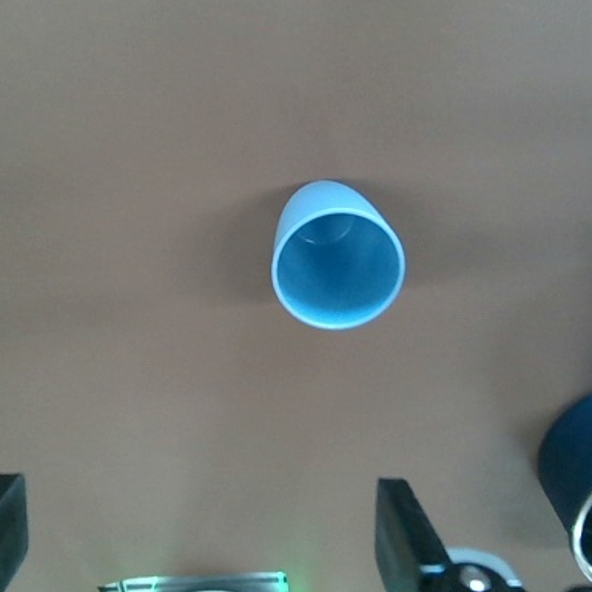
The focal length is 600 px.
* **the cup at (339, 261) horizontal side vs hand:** right
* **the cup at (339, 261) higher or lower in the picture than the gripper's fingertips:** higher
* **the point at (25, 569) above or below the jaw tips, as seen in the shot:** below
